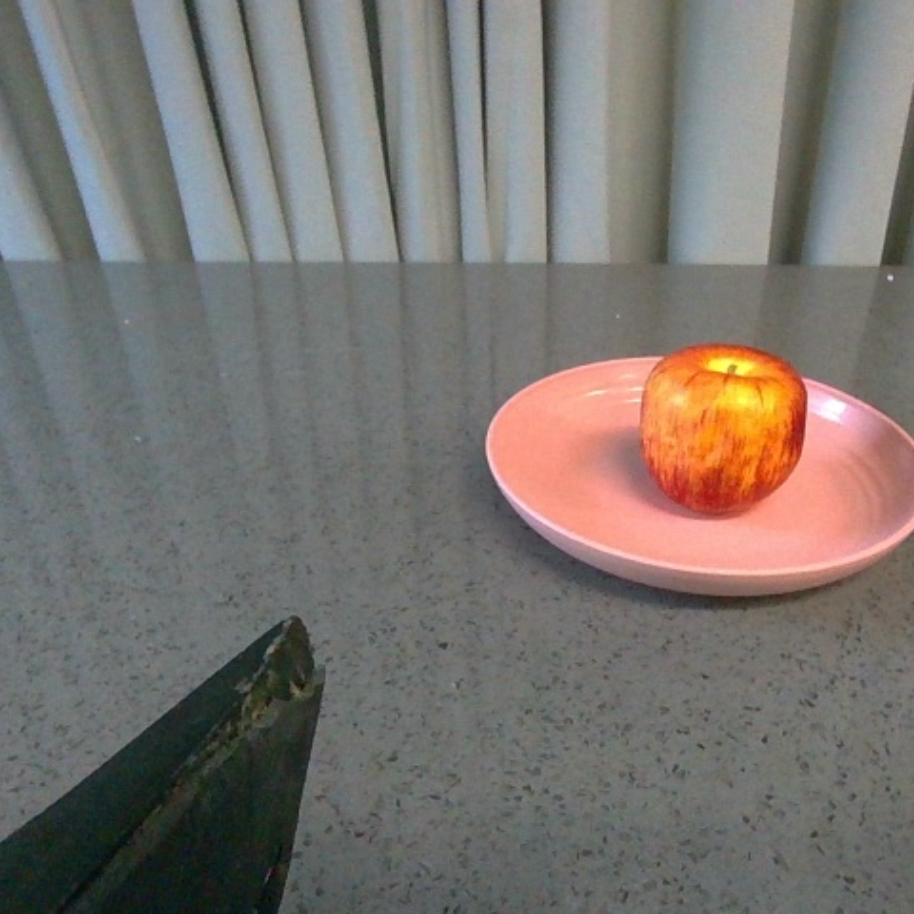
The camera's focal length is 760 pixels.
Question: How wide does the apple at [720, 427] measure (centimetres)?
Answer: 6.6 cm.

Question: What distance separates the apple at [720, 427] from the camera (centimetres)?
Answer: 29.2 cm.

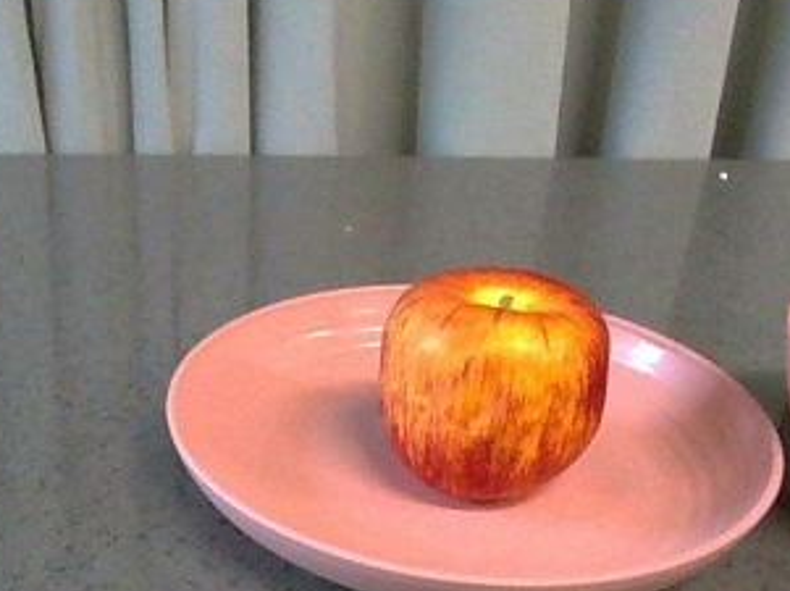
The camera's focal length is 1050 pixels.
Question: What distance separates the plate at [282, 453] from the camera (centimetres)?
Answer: 35.5 cm.

